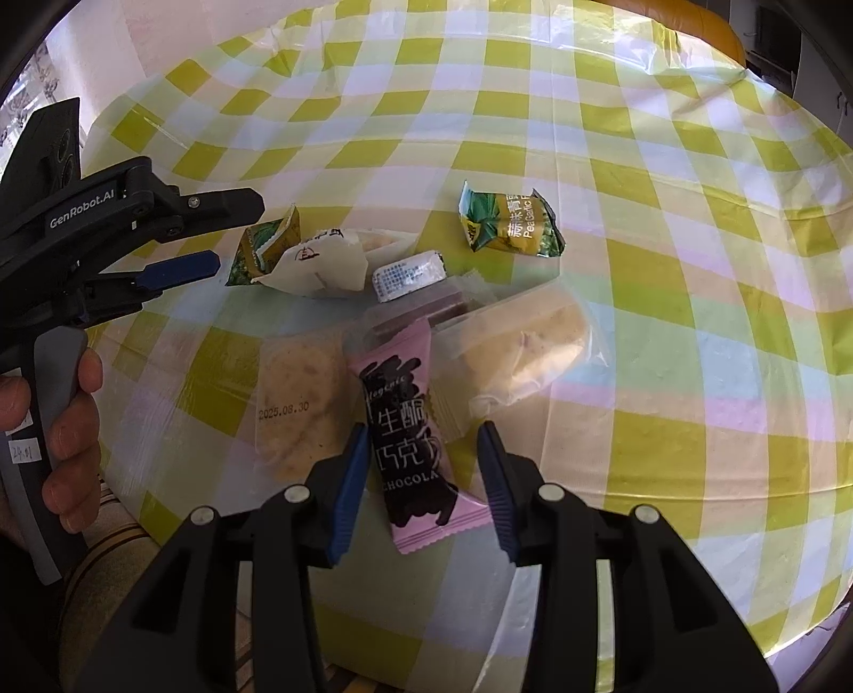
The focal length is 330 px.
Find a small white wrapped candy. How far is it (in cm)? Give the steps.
Position in the image: (408, 274)
Edge pixels: (374, 288), (443, 262)
Size in pixels = √((443 − 374)² + (288 − 262)²) = 74 px
Physical size ≈ 3.5 cm
Depth = focal length × physical size / size in pixels = 330 × 3.5 / 74 = 15.6 cm
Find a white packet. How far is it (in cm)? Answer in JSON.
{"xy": [320, 264], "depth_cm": 13.7}
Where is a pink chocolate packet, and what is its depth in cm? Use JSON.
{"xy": [411, 426], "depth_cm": 11.1}
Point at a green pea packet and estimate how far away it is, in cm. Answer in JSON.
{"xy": [509, 224], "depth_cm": 15.8}
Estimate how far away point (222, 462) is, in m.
0.135
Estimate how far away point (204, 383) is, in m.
0.159
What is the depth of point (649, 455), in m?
0.115
